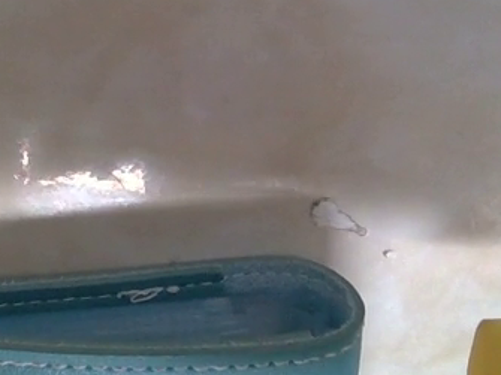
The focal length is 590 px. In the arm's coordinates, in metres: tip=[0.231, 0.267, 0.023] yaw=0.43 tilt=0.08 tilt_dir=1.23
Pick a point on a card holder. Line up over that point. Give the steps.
Card holder: pixel (213, 368)
Spot straight below the gripper: (209, 349)
Error right in the picture ≈ 0.001 m
Error up in the picture ≈ 0.000 m
Picture right, in the arm's axes = (cos(yaw), sin(yaw)) = (cos(0.43), sin(0.43)) = (0.909, 0.417)
Picture up, in the arm's axes = (-sin(yaw), cos(yaw)) = (-0.417, 0.909)
Move = error right × picture right + error up × picture up = 0.001 × (0.909, 0.417) + 0.000 × (-0.417, 0.909) = (0.001, 0.000) m
New position = tip + move = (0.231, 0.267) + (0.001, 0.000) = (0.232, 0.267) m
Length of the move = √(0.001² + 0.000²) = 0.001 m
Lined up before moving (within 0.02 m)? 0.001 < 0.02, so yes
